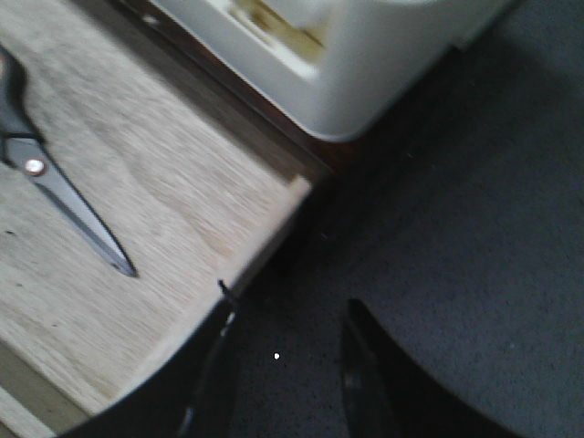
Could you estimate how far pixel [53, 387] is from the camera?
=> The camera is 21.3 cm from pixel [53, 387].
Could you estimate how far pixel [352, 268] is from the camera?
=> The camera is 36.7 cm from pixel [352, 268].
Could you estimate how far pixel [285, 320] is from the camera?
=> The camera is 34.9 cm from pixel [285, 320].
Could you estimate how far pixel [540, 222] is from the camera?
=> The camera is 39.8 cm from pixel [540, 222].
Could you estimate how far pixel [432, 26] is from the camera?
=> The camera is 15.9 cm from pixel [432, 26].
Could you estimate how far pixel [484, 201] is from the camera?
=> The camera is 39.9 cm from pixel [484, 201].
